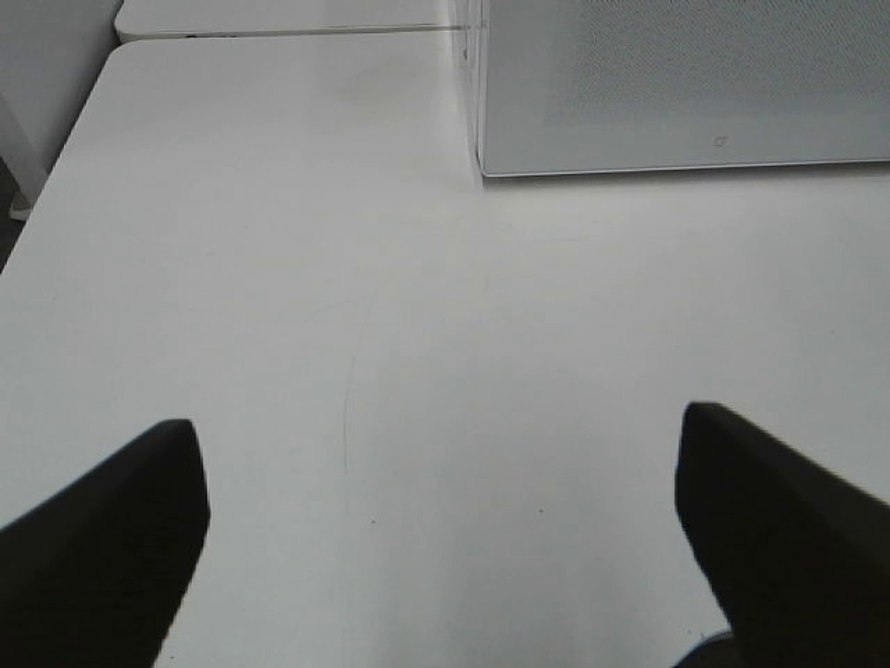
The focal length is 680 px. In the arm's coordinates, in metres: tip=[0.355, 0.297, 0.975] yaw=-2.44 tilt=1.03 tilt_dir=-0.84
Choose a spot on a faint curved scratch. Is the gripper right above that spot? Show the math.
Faint curved scratch: pixel (346, 404)
Where the gripper would land: below the image
Error right in the image ~ -0.065 m
Error up in the image ~ 0.158 m
Image right, in the arm's axes = (cos(yaw), sin(yaw)) = (cos(-2.44), sin(-2.44)) = (-0.764, -0.645)
Image up, in the arm's axes = (-sin(yaw), cos(yaw)) = (0.645, -0.764)
Move = error right * image right + error up * image up = -0.065 * (-0.764, -0.645) + 0.158 * (0.645, -0.764) = (0.152, -0.079) m
New position = tip + move = (0.355, 0.297) + (0.152, -0.079) = (0.507, 0.218) m
Distance to move = sqrt(0.152**2 + (-0.079)**2) = 0.171 m
Lined up (within 0.02 m)? 0.171 >= 0.02, so no
